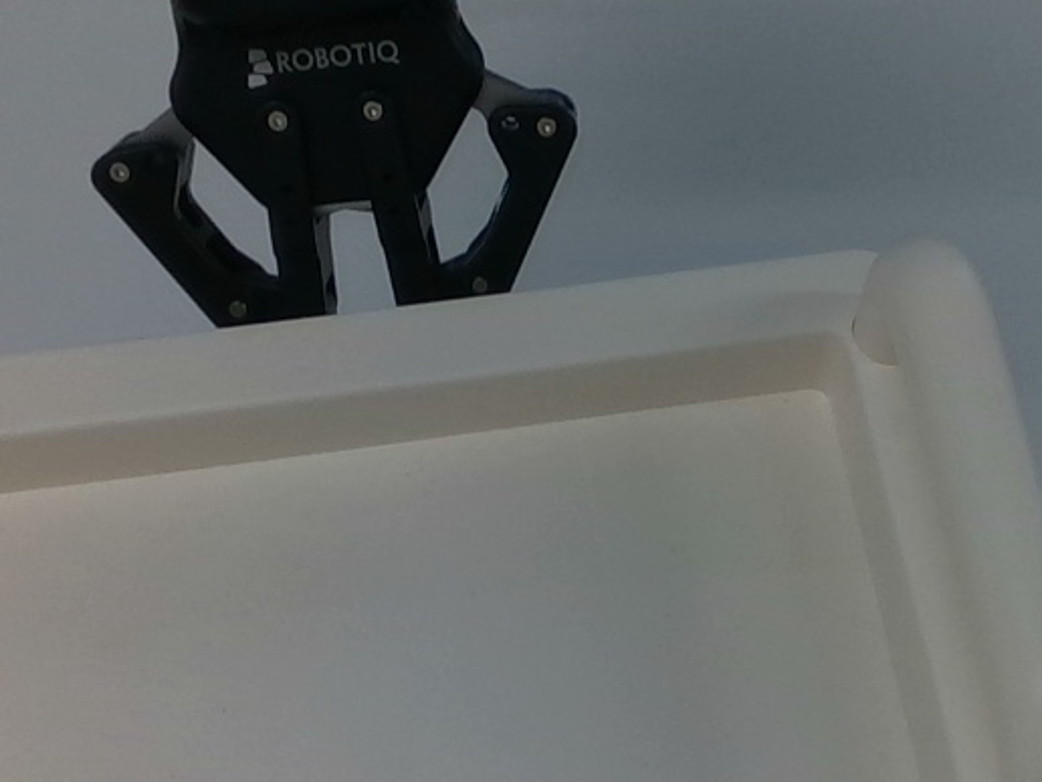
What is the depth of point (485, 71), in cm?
48.4
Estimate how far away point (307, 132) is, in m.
0.483
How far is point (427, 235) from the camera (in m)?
0.490
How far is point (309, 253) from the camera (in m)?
0.491
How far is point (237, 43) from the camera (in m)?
0.473
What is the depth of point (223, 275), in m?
0.496
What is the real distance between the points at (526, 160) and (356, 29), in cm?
5.6
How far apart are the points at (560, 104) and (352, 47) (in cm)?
5.7
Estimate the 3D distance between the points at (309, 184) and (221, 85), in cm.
3.4
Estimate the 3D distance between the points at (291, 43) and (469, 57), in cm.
4.7
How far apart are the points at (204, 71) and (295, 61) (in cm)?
2.4
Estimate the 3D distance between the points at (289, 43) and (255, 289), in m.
0.070
